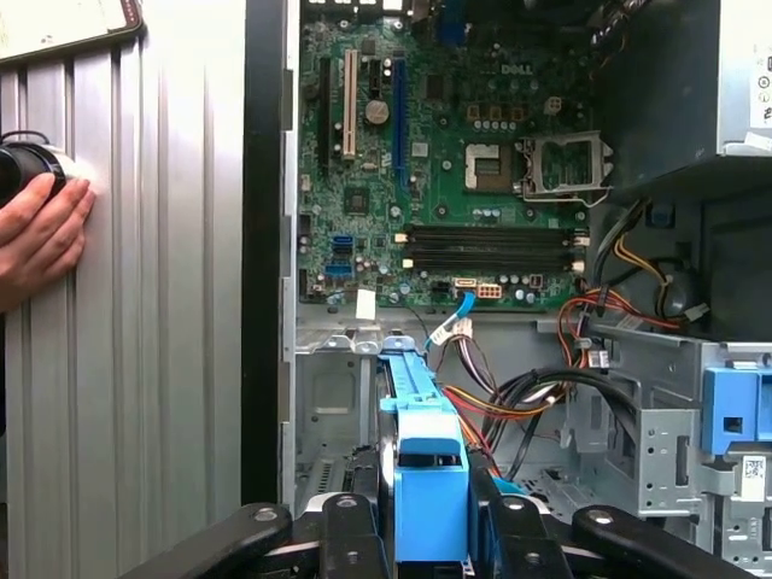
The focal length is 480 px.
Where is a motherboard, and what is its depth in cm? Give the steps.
Position in the image: (451, 153)
Edge pixels: (445, 304), (454, 38)
Size in the image = sqrt((454 - 445)^2 + (304 - 38)^2) = 266 px
Actual size ≈ 22.3 cm
Depth = focal length * actual size / size in the image = 480 * 22.3 / 266 = 40.2 cm
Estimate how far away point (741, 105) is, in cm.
26.3
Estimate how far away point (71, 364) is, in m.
0.413
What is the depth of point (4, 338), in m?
0.410
